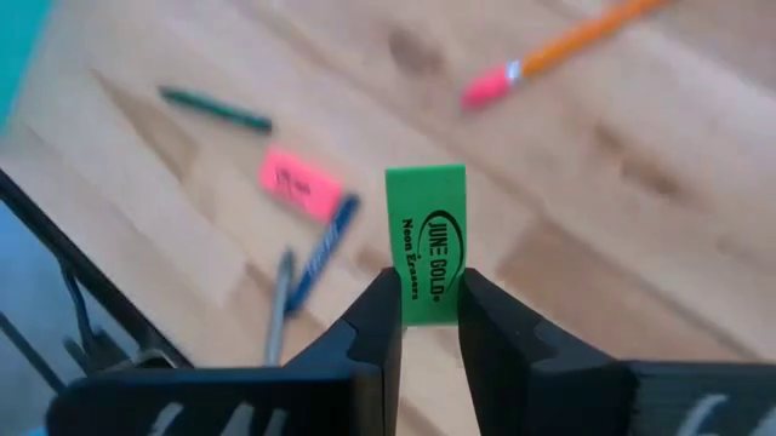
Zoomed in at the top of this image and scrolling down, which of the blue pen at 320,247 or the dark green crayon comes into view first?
The dark green crayon
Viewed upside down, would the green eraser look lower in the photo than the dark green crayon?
No
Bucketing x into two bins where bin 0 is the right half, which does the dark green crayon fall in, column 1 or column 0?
Column 1
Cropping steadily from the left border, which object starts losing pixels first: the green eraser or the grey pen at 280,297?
The grey pen
